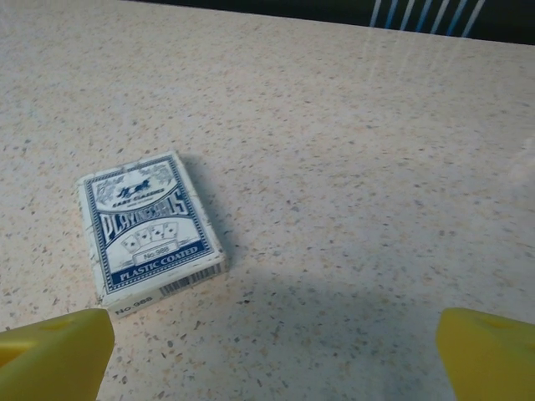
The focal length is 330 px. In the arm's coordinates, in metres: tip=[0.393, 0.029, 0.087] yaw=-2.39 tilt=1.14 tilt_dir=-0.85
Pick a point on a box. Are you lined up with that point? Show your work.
Box: at (155, 246)
Where the gripper would land if it went straight down: (264, 381)
Offset right in the image ≈ -0.060 m
Offset up in the image ≈ 0.060 m
Image right, in the arm's axes = (cos(yaw), sin(yaw)) = (cos(-2.39), sin(-2.39)) = (-0.731, -0.683)
Image up, in the arm's axes = (-sin(yaw), cos(yaw)) = (0.683, -0.731)
Move = offset right × image right + offset up × image up = -0.060 × (-0.731, -0.683) + 0.060 × (0.683, -0.731) = (0.085, -0.003) m
Target = tip + move = (0.393, 0.029) + (0.085, -0.003) = (0.478, 0.026) m
Distance to move = √(0.085² + (-0.003)²) = 0.085 m
Lined up (within 0.02 m)? 0.085 ≥ 0.02, so no
